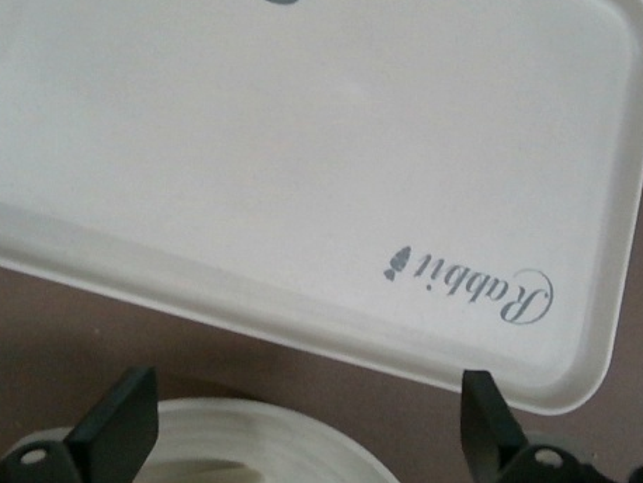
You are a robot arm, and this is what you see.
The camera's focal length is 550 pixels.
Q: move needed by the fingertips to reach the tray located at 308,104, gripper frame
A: 4 mm to the left, 95 mm up, 71 mm forward
